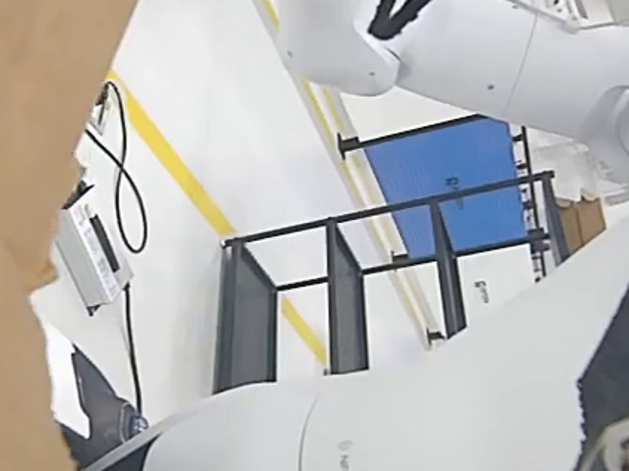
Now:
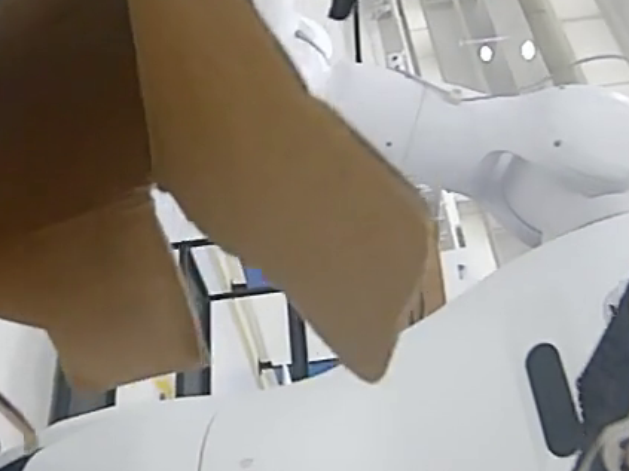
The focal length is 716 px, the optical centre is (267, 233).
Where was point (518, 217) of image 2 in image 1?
out of view
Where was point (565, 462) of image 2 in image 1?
out of view
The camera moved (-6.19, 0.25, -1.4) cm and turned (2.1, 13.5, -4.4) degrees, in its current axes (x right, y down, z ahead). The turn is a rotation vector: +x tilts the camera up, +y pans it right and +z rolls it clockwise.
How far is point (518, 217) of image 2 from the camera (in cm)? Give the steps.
Match in image 1: out of view, so can't triangulate
Depth by eye ≈ 60.4 cm
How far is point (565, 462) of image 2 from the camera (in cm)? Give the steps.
Match in image 1: out of view, so can't triangulate
Depth by eye ≈ 39.5 cm
